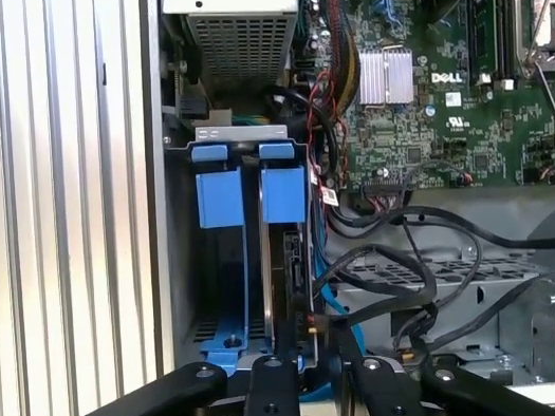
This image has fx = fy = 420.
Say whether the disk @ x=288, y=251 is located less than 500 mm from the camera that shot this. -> Yes
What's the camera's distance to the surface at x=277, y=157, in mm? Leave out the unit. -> 200
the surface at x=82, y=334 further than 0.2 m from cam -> Yes
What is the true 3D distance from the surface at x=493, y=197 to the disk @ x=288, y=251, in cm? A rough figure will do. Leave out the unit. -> 25
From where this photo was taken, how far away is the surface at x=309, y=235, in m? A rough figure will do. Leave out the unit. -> 0.21
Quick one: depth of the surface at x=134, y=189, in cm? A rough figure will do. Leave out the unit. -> 35
